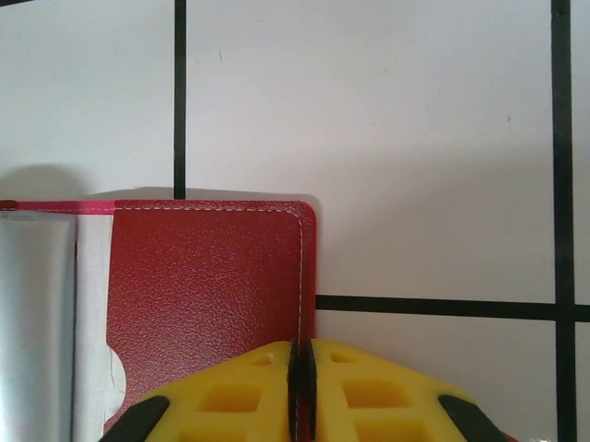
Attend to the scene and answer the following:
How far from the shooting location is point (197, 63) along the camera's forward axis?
0.107m

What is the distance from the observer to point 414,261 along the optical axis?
92 millimetres

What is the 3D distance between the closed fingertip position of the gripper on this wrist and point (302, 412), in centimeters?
1.5

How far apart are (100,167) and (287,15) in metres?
0.074

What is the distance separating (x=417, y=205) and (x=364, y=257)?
19mm

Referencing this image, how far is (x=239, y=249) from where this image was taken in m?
0.098

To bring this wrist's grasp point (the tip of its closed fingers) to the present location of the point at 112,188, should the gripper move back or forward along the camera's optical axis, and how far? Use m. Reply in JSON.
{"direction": "forward", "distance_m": 0.021}

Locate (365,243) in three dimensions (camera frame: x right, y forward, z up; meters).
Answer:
(0.018, 0.095, -0.005)

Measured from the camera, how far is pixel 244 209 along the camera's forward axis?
9.9 centimetres

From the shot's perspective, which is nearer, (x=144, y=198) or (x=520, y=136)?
(x=520, y=136)

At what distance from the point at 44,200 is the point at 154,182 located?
4.3cm

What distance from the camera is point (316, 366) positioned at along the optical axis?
0.074 metres

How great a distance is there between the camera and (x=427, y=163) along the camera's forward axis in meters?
0.091

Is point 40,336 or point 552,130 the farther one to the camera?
point 40,336

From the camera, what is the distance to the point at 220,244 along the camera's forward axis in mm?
99

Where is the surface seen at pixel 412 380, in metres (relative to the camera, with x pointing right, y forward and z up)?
(0.022, 0.068, -0.029)

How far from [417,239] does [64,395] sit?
0.113 m

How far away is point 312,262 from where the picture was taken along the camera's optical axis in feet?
0.313

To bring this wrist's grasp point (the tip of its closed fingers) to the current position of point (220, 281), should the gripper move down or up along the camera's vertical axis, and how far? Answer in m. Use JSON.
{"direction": "up", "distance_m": 0.019}

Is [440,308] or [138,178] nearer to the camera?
[440,308]

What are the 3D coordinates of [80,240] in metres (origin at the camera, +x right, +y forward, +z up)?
(-0.065, 0.110, -0.005)

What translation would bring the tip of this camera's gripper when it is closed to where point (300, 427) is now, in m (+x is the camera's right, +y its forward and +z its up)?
(-0.001, 0.001, -0.019)

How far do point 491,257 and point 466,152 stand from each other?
26 millimetres

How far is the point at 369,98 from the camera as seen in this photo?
0.095 meters

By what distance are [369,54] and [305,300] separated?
0.067 metres
